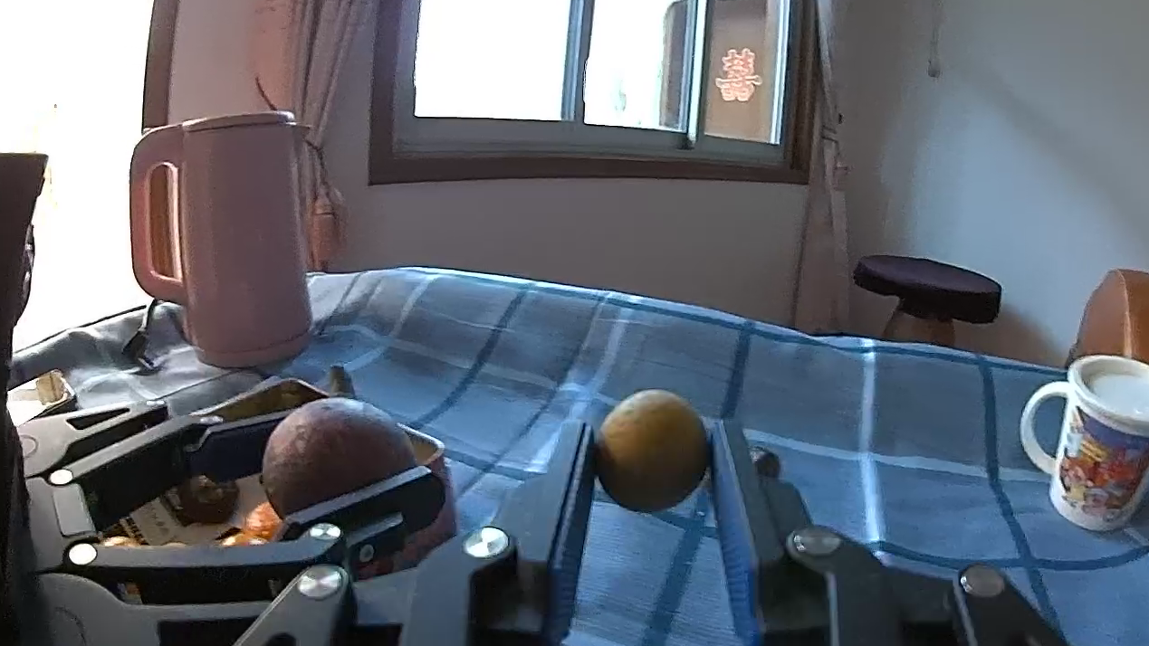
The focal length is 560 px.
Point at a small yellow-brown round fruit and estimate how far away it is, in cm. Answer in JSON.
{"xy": [650, 438], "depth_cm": 11.3}
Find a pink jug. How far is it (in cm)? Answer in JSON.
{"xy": [217, 246], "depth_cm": 38.5}
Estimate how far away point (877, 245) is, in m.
2.530
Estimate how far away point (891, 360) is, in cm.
40.9
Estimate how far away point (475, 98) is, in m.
1.379
